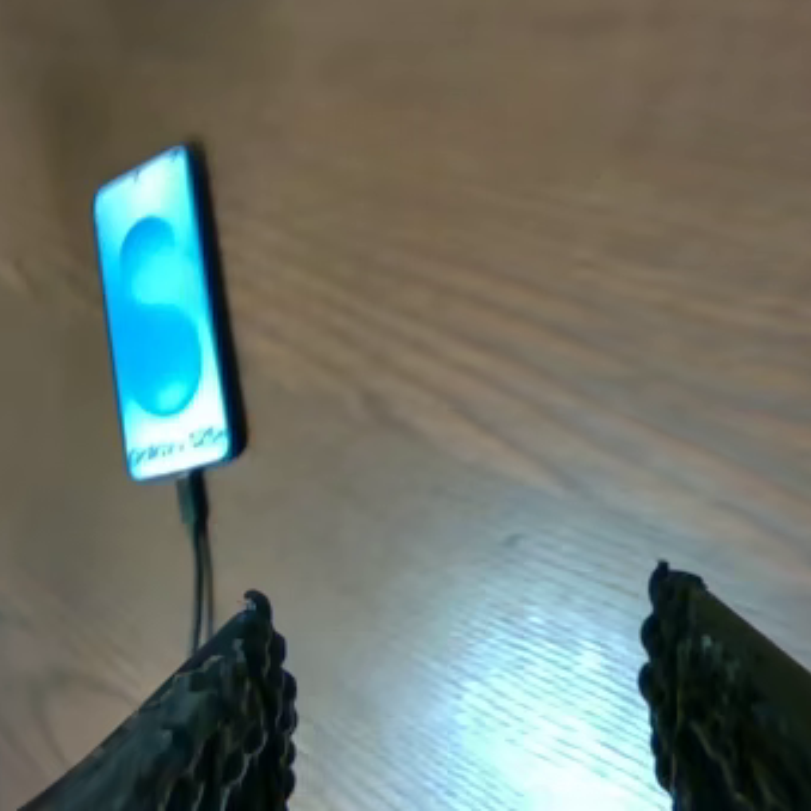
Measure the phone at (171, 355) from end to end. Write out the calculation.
Actual size: about 15.5 cm
Opposite edges: (143, 164), (189, 469)
Apparent size = sqrt((189 - 143)^2 + (469 - 164)^2) = 308 px
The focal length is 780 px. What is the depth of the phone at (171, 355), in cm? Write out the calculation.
Distance = focal length * actual size / apparent size = 780 * 15.5 / 308 = 39.3 cm
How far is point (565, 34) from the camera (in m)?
0.294
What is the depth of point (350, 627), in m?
0.334
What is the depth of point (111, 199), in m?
0.402
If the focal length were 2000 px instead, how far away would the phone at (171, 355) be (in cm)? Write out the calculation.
Distance = focal length * actual size / apparent size = 2000 * 15.5 / 308 = 100.6 cm
